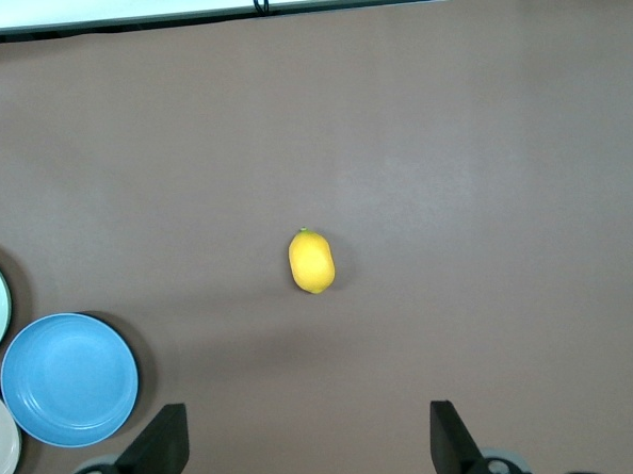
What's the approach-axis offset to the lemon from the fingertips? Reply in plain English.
Roughly 379mm.

